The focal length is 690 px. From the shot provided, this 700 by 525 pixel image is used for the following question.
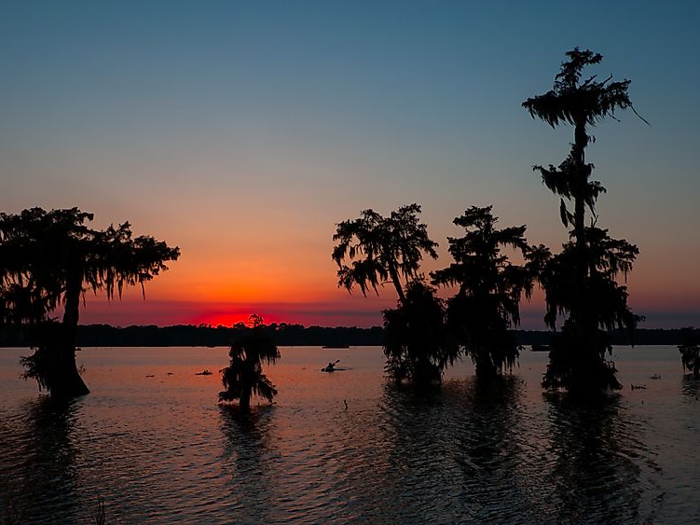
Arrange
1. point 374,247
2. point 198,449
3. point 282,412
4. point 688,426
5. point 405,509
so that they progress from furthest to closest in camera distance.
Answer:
point 374,247
point 282,412
point 688,426
point 198,449
point 405,509

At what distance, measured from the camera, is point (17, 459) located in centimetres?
2538

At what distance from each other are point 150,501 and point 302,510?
442cm

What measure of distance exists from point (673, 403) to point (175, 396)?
3666cm

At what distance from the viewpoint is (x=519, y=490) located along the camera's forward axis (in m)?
20.1

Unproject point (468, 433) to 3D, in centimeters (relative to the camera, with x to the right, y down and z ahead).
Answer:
(543, 783, 3181)

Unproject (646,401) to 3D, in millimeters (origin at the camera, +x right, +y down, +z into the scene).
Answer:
(19791, 9280, 46515)

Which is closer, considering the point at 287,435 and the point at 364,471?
the point at 364,471

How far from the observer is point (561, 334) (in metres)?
46.2

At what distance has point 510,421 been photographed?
35.6m

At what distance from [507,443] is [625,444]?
4.72m

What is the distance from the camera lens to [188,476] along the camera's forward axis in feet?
74.0

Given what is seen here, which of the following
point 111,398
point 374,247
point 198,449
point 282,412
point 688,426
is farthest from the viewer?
point 374,247

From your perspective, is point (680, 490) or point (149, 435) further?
point (149, 435)

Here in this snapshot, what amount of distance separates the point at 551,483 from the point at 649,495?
2797mm

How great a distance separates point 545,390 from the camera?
55.0m

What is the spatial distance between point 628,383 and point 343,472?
51.1m

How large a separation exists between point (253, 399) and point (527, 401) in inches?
737

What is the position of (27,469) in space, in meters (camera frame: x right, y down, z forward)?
(-11.04, 7.09, 23.49)

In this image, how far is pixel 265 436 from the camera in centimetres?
3136

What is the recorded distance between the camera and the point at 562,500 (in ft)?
62.0

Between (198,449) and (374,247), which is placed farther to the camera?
(374,247)

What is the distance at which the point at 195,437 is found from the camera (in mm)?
31295
